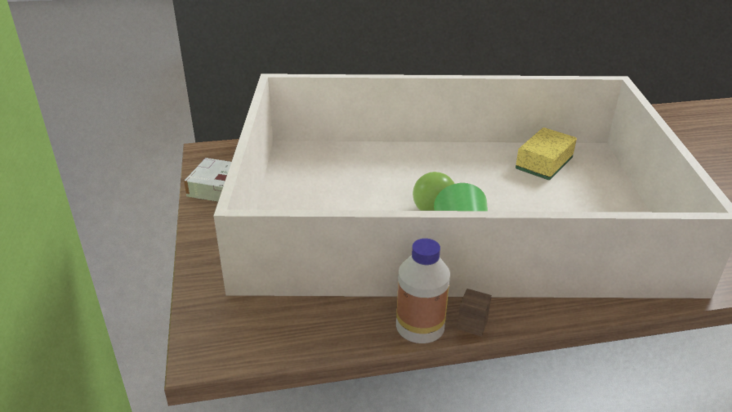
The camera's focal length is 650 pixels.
### I want the depth gap: how far behind the bottle located at <422, 293> is the sponge located at <546, 153>, in cm? Format: JSON
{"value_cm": 31.9}

### What is the depth value of the surface at <543, 237>, in cm? Format: JSON
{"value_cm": 75.1}

### Distance from the sponge located at <546, 153> to the surface at <371, 179>, in cm? Format: JSON
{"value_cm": 27.5}

### What is the Euclidean distance between the surface at <595, 176> and the bottle located at <422, 293>, in cm? Format: JSON
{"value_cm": 47.2}

### Between the surface at <178, 21> and the surface at <203, 182>, how far is it, in cm? Format: JSON
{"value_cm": 50.5}

### What is the depth value of the surface at <74, 270>, in cm? Format: JSON
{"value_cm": 114.6}

